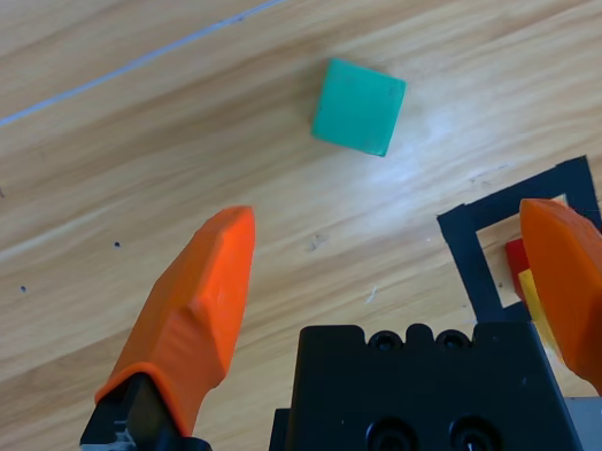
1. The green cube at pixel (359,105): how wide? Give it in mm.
I'd estimate 41 mm.
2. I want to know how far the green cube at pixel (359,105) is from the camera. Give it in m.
The depth is 0.225 m.
